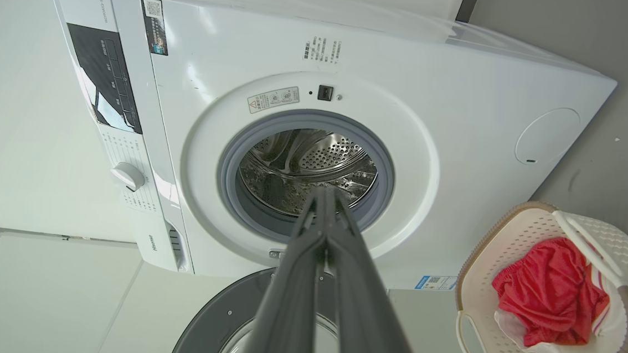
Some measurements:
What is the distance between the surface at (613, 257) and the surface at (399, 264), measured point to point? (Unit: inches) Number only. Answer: 16.6
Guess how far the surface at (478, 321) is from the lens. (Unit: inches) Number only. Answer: 20.9
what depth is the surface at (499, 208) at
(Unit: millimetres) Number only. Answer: 563
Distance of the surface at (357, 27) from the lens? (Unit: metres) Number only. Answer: 0.356
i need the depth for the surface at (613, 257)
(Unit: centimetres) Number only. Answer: 30.6
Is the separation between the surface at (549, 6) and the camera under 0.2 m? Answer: No
